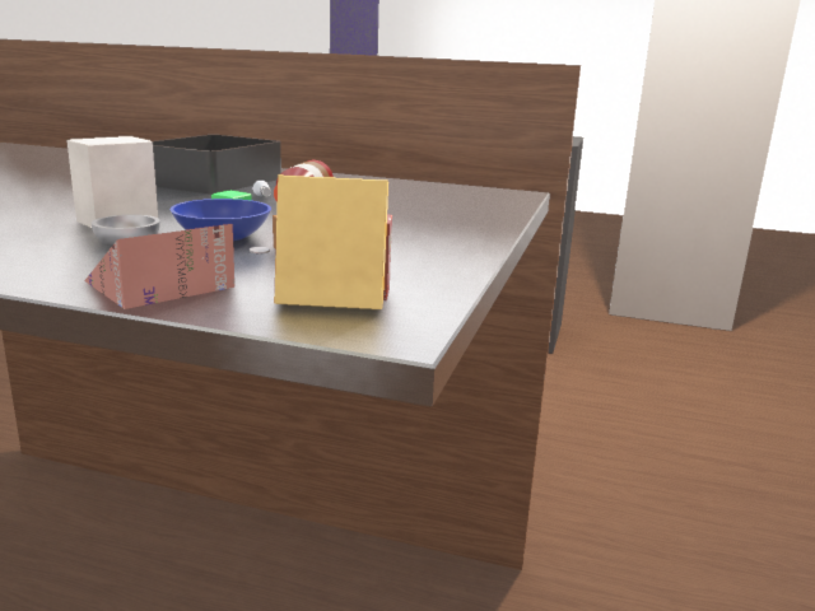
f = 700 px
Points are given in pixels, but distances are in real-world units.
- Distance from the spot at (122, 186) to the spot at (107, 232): 3 in
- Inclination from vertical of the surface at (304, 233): 14 degrees
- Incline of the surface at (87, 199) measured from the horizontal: 89 degrees
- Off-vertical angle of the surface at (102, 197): 0 degrees
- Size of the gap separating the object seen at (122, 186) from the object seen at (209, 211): 2 in
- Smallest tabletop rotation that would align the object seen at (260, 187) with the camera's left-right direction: 62 degrees
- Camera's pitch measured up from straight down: 70 degrees
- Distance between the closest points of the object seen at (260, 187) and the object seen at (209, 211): 6 in
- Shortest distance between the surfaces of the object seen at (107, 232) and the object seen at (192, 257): 3 in
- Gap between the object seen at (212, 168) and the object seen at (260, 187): 2 in
